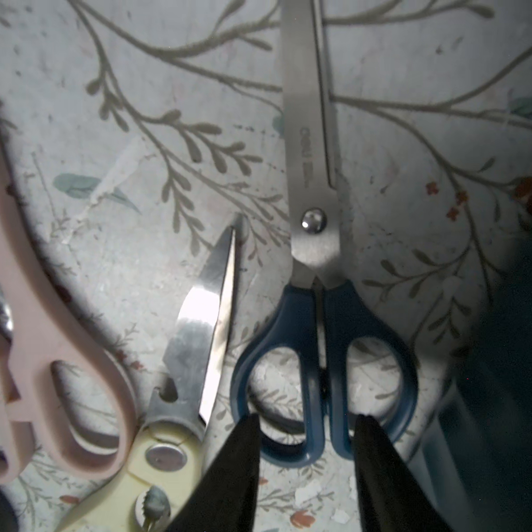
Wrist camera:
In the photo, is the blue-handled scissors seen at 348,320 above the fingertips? Yes.
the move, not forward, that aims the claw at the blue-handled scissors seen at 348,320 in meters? The planar move that aligns the end effector with the blue-handled scissors seen at 348,320 is 0.01 metres to the right and 0.03 metres up.
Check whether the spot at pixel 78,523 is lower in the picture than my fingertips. Yes.
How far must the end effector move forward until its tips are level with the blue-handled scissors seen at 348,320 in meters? Moving straight along its axis, the tool tip reaches the level of the blue-handled scissors seen at 348,320 after 0.02 metres.
